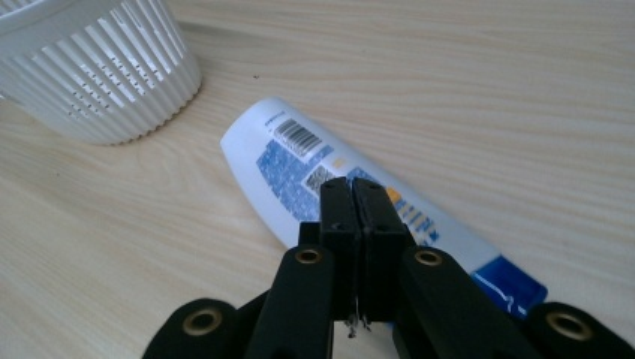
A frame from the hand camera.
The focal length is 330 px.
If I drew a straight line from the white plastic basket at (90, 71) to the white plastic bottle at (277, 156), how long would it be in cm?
12.5
